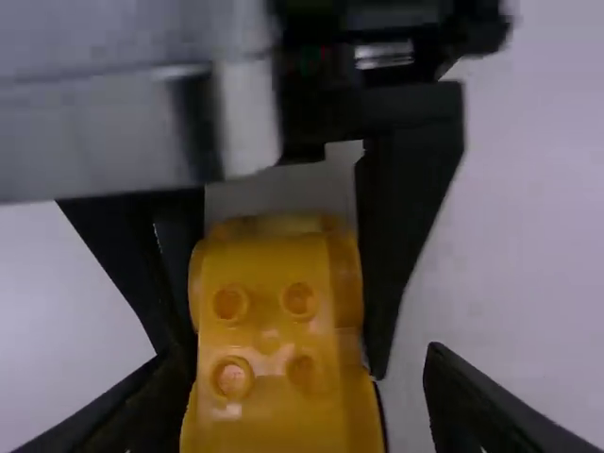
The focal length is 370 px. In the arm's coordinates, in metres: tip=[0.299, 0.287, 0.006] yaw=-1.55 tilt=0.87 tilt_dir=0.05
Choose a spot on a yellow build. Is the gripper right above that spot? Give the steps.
Yellow build: at (273, 330)
Where the gripper would land: (305, 366)
Error right in the image ≈ -0.008 m
Error up in the image ≈ 0.007 m
Image right, in the arm's axes = (cos(yaw), sin(yaw)) = (cos(-1.55), sin(-1.55)) = (0.021, -1.000)
Image up, in the arm's axes = (-sin(yaw), cos(yaw)) = (1.000, 0.021)
Move = error right · image right + error up · image up = -0.008 · (0.021, -1.000) + 0.007 · (1.000, 0.021) = (0.007, 0.008) m
Goal = tip + move = (0.299, 0.287) + (0.007, 0.008) = (0.306, 0.295) m
Distance to move = √(0.007² + 0.008²) = 0.011 m
Lined up (within 0.02 m)? 0.011 < 0.02, so yes
